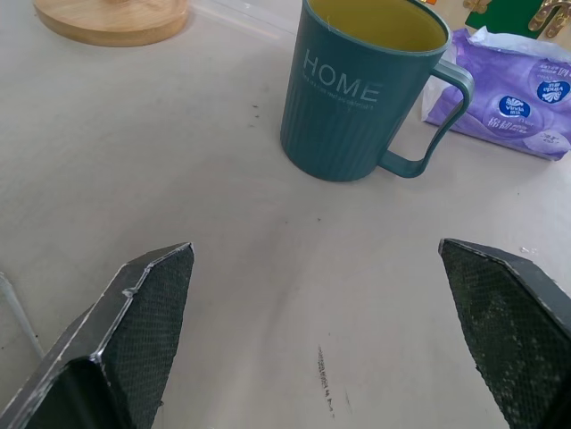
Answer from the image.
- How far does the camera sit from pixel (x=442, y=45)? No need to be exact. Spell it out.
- seven inches
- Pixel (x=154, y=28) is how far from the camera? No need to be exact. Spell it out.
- eleven inches
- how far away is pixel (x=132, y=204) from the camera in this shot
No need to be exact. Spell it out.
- eight inches
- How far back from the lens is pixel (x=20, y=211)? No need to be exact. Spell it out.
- seven inches
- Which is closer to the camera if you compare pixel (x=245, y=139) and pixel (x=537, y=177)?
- pixel (x=245, y=139)
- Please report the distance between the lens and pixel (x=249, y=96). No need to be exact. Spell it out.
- ten inches
